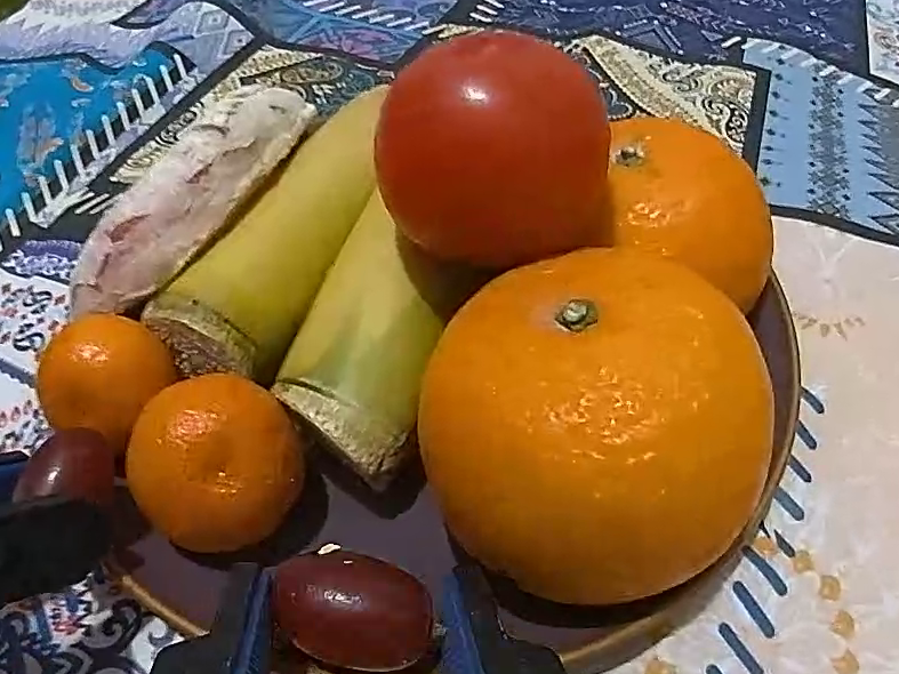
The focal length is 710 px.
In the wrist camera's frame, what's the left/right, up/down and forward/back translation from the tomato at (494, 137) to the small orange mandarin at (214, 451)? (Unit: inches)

left by 2.0 inches / down by 2.2 inches / forward by 0.7 inches

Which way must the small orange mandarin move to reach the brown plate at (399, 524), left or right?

right

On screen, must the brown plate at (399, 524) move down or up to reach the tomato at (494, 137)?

up

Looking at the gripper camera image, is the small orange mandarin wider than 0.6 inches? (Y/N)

Y

